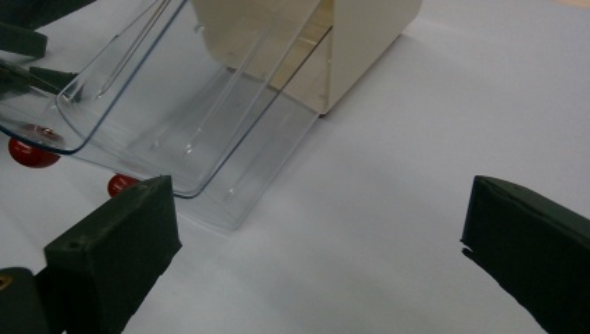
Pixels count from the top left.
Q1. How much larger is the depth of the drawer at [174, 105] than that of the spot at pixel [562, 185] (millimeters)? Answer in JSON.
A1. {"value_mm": 64}

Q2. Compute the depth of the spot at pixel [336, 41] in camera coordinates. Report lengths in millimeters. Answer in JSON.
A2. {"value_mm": 177}

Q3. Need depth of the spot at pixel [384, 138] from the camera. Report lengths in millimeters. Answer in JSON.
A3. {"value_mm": 226}

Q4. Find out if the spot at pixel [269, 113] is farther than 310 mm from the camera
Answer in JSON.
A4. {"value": false}

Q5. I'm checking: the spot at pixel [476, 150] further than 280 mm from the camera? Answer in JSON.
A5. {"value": false}

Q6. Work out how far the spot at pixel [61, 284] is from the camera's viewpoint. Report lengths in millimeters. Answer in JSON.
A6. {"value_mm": 56}

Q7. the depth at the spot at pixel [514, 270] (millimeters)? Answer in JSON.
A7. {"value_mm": 72}

